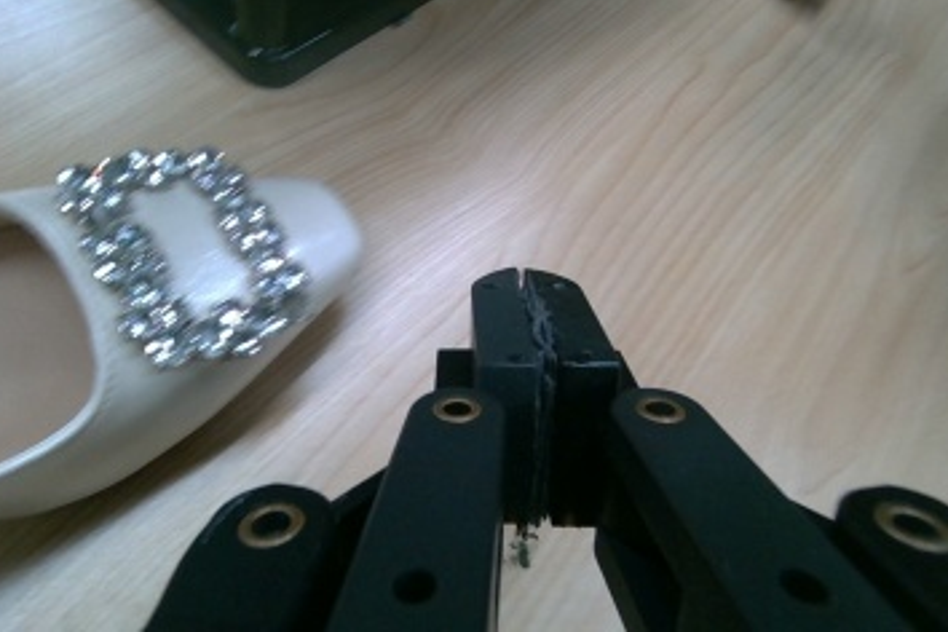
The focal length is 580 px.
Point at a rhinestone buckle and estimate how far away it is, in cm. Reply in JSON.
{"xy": [178, 336], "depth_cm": 11.9}
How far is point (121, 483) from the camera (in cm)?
14.3
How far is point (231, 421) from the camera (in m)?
0.156
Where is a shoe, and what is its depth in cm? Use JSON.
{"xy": [95, 314], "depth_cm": 11.3}
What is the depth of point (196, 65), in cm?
19.9
